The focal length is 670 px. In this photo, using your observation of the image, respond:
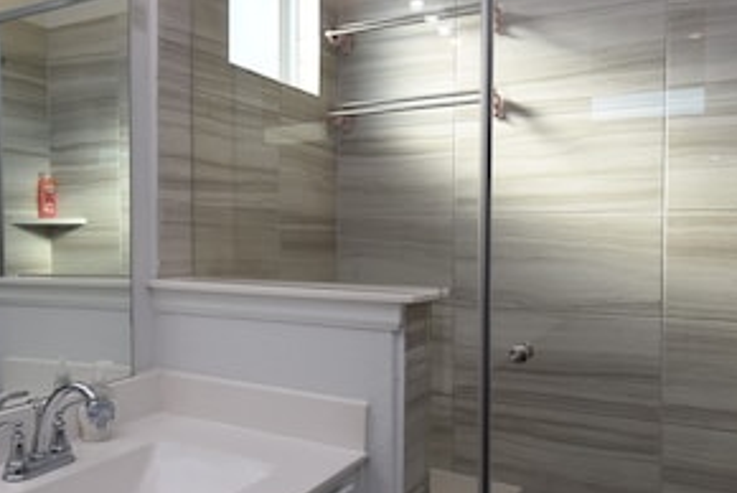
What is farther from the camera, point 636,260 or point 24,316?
point 636,260

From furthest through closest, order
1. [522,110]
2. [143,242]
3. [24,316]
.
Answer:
[522,110]
[143,242]
[24,316]

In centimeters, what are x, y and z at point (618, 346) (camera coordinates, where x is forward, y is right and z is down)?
(225, 76, 32)

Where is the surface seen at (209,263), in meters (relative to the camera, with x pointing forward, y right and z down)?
(1.86, -0.46, 0.05)

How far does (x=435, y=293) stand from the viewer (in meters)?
1.52

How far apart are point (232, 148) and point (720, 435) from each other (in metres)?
1.70

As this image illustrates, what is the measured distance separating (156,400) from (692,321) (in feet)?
5.27

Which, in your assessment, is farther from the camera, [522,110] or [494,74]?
[522,110]

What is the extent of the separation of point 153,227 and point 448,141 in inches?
38.0

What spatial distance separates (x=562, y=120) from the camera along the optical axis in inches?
88.5

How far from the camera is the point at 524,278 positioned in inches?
85.7

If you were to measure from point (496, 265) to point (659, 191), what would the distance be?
624mm

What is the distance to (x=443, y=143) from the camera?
2.15 metres

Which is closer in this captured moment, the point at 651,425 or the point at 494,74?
the point at 494,74

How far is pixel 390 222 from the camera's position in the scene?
2244mm

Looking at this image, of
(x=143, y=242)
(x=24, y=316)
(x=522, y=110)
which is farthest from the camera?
(x=522, y=110)

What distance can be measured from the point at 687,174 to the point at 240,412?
152 centimetres

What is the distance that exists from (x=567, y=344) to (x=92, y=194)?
1535 mm

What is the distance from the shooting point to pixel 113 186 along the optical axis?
1560 millimetres

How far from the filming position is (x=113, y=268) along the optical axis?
1.57 metres

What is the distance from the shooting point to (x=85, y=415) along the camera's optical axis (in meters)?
1.37

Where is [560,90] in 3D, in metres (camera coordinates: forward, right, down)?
(2.25, 0.58, -0.49)

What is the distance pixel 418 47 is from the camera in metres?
2.26
